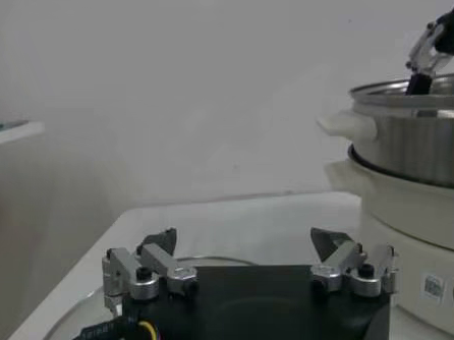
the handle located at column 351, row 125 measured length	5.4 centimetres
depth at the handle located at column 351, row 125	32.8 centimetres
